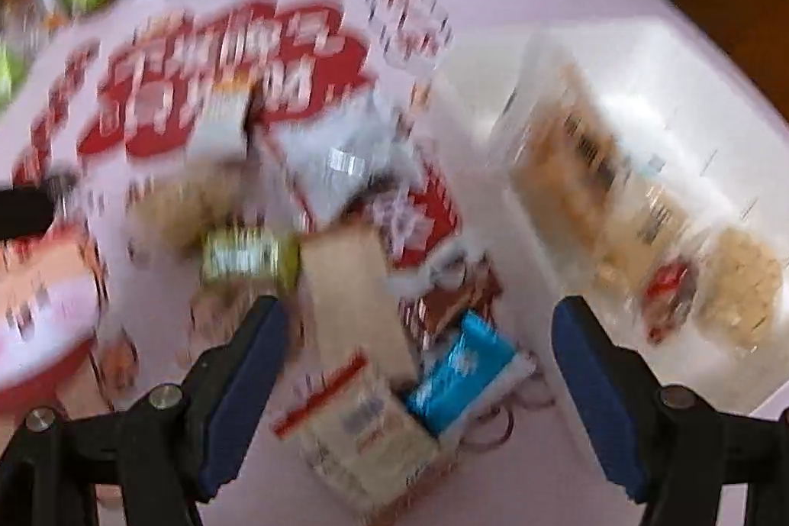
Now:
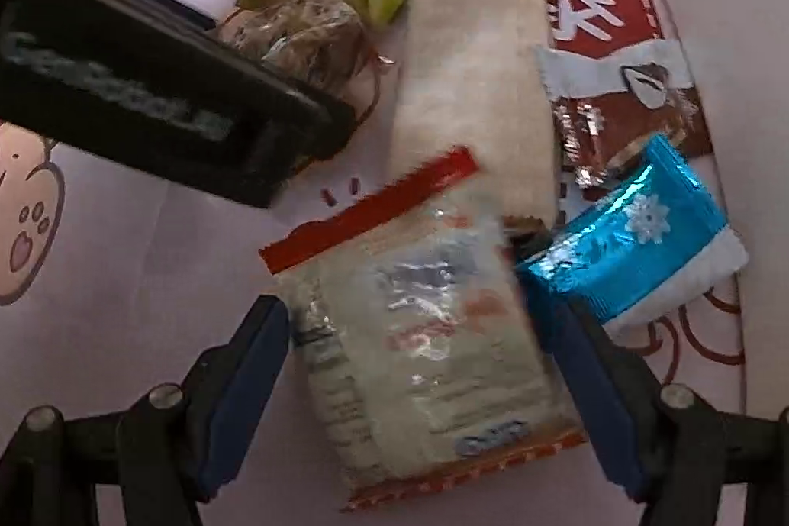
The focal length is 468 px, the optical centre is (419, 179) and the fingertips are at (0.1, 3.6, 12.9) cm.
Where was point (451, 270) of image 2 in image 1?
[372, 407]
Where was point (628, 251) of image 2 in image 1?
[460, 381]
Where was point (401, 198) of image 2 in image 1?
[336, 385]
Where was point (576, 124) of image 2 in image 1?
[413, 316]
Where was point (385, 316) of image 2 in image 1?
[350, 437]
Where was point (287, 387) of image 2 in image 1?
[316, 488]
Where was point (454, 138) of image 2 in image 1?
[351, 346]
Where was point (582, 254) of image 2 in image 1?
[436, 388]
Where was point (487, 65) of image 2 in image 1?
[356, 298]
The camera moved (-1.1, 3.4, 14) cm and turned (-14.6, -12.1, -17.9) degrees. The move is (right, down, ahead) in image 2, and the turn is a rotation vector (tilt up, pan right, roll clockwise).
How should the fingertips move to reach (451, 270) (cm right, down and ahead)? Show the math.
Match in image 1: (372, 407)
Lens distortion: too large to triangulate
Depth by eye ≈ 11.9 cm
Right of the camera = (x - centre x) × depth / focal length = (451 - 419) × 11.9 / 468 = 0.8 cm
Down from the camera = (y - centre y) × depth / focal length = (270 - 179) × 11.9 / 468 = 2.3 cm
Offset = (right, down, depth) - fingertips = (0.8, 2.3, 11.9) - (0.1, 3.6, 12.9) = (0.7, -1.3, -1.0) cm
Between the fingers? maybe
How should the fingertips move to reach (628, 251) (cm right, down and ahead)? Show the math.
Match in image 1: (460, 381)
Lens distortion: too large to triangulate
Depth by eye ≈ 12.4 cm
Right of the camera ≈ 6.0 cm
Down from the camera ≈ 2.1 cm
Offset = (right, down, depth) - fingertips = (6.0, 2.1, 12.4) - (0.1, 3.6, 12.9) = (5.9, -1.5, -0.5) cm
Between the fingers? no
